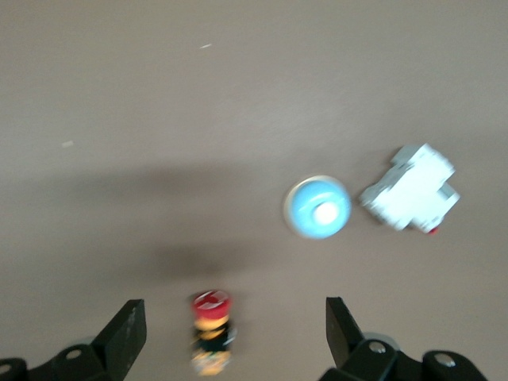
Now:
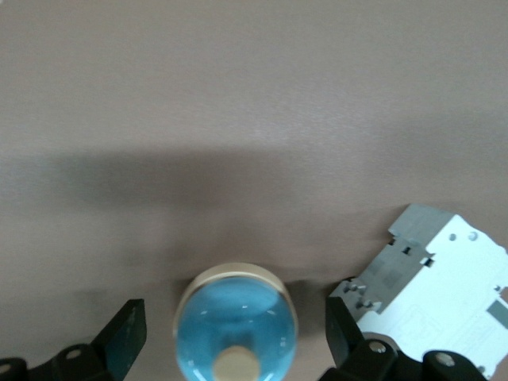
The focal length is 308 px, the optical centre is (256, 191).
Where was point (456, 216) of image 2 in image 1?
[425, 144]
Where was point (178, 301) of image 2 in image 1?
[284, 197]
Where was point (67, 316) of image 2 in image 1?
[227, 205]
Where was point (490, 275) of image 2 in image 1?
[440, 173]
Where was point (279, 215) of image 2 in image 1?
[336, 151]
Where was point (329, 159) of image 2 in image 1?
[361, 122]
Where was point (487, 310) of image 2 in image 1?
[438, 191]
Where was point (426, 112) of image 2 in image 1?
[410, 98]
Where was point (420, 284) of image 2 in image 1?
[406, 178]
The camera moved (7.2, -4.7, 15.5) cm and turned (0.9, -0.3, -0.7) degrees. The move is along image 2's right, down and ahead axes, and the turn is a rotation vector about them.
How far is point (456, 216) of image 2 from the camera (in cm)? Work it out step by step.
In image 1: (425, 144)
Lens distortion: small
Corrected for the turn = (425, 144) rotated by (-0.9, 0.3, 0.7) degrees = (427, 151)
Disparity in y = 151 - 216 = -65 px
Pixels from centre = 151 - 191 = -40 px
Depth = (focal length * move down - pixels from centre * move ahead) / disparity = (308 * (-4.7) - (-40) * 15.5) / (-65) = (-1447.6 - (-620)) / (-65) = -827.6 / (-65) = 12.7 cm
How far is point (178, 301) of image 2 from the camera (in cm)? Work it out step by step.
In image 1: (284, 197)
Lens distortion: small
Corrected for the turn = (284, 197) rotated by (-0.9, 0.3, 0.7) degrees = (286, 202)
Disparity in x = 286 - 178 = 108 px
Pixels from centre = 286 - 256 = 30 px
Depth = (focal length * move right - pixels from centre * move ahead) / disparity = (308 * 7.2 - 30 * 15.5) / 108 = (2217.6 - 465) / 108 = 1752.6 / 108 = 16.2 cm
